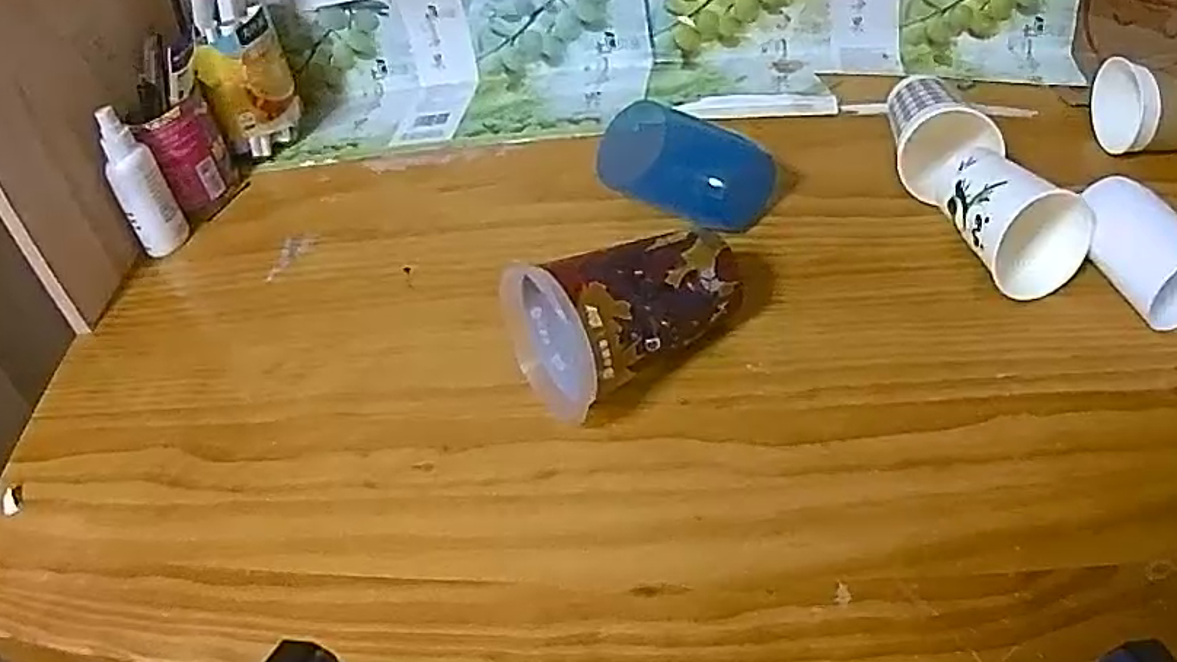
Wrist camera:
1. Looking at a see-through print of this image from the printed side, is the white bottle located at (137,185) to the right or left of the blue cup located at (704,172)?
Left
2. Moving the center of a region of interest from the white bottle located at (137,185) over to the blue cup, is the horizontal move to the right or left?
Right
